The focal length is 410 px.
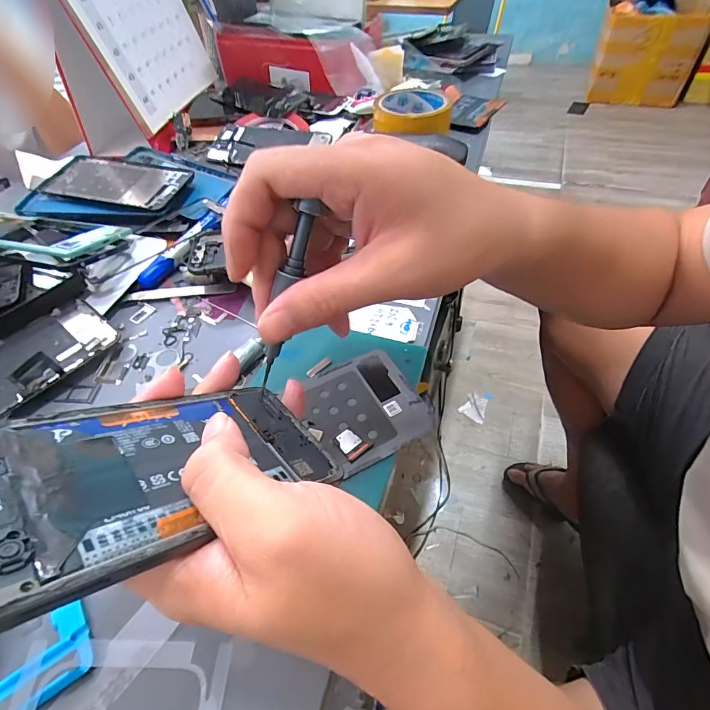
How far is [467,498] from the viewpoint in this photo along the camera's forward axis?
0.947 metres

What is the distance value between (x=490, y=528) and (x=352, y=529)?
884 millimetres

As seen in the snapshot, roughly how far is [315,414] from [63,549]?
15.4 centimetres

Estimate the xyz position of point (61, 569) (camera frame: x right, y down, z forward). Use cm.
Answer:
(-8.2, 6.0, 11.4)

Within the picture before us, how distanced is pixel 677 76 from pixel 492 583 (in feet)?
7.877

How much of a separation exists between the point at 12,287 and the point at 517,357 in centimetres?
109.6

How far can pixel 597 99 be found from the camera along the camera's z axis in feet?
7.166

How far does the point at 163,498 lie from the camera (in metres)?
0.146

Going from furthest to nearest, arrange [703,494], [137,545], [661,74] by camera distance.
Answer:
[661,74] → [703,494] → [137,545]

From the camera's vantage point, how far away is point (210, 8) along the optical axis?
0.570 metres

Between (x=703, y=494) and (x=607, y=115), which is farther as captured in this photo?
(x=607, y=115)

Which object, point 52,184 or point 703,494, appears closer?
point 703,494

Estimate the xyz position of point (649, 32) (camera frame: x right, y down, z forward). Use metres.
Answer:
(1.321, -1.445, 1.829)

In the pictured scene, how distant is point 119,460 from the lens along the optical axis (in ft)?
0.500

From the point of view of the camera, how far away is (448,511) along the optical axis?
36.80 inches

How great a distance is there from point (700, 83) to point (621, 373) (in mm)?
2248

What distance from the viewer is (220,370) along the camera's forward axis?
216mm

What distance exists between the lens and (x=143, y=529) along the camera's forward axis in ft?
0.436

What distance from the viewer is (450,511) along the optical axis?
935 millimetres

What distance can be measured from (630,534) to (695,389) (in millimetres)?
198

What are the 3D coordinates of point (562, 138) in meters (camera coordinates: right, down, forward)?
(1.071, -1.120, 2.109)

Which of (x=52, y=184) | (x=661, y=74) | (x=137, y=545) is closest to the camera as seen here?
(x=137, y=545)

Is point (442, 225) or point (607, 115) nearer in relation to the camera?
point (442, 225)
